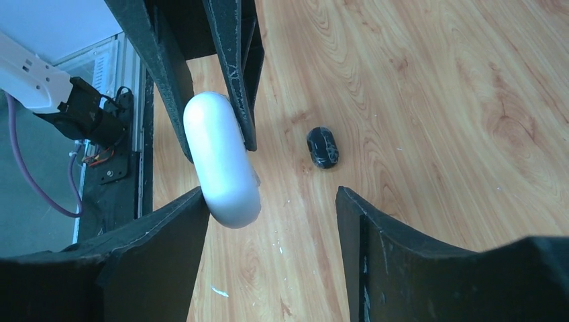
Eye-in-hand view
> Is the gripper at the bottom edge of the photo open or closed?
It is open, with a gap between its two jaws.
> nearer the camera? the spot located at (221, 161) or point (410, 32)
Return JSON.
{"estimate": "spot located at (221, 161)"}
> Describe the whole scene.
Two black jaws reach in from the bottom of the view over a light wood-grain surface. Another pair of black fingers at the top left is at a smooth, rounded white object, and a small black object lies on the surface. At the left edge there is some white and black equipment with cables.
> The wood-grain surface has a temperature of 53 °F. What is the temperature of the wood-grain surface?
53 °F
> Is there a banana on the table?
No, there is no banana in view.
